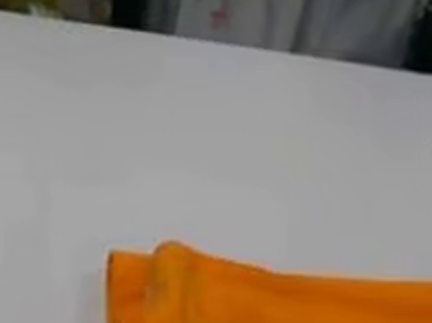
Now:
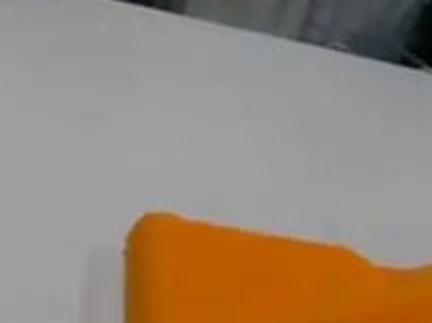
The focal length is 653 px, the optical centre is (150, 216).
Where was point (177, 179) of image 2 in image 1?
[83, 164]
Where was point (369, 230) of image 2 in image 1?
[274, 202]
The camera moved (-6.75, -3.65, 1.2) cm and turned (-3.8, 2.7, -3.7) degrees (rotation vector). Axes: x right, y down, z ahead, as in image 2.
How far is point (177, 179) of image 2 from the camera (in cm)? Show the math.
Match in image 1: (83, 164)
Lens distortion: small
Without the rotation = (83, 164) rotated by (3.8, -2.7, 3.7) degrees = (56, 114)
Disparity in x = 56 − 177 = -121 px
Pixels from centre = 56 − 150 = -94 px
Depth = (focal length × move right − pixels from centre × move ahead) ÷ disparity = (653 × (-6.75) − (-94) × 1.2) ÷ (-121) = (-4407.75 − (-112.8)) ÷ (-121) = -4294.95 ÷ (-121) = 35.5 cm
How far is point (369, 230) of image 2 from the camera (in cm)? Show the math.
Match in image 1: (274, 202)
Lens distortion: small
Without the rotation = (274, 202) rotated by (3.8, -2.7, 3.7) degrees = (245, 166)
Disparity in x = 245 − 369 = -124 px
Pixels from centre = 245 − 150 = 95 px
Depth = (focal length × move right − pixels from centre × move ahead) ÷ disparity = (653 × (-6.75) − 95 × 1.2) ÷ (-124) = (-4407.75 − 114) ÷ (-124) = -4521.75 ÷ (-124) = 36.5 cm
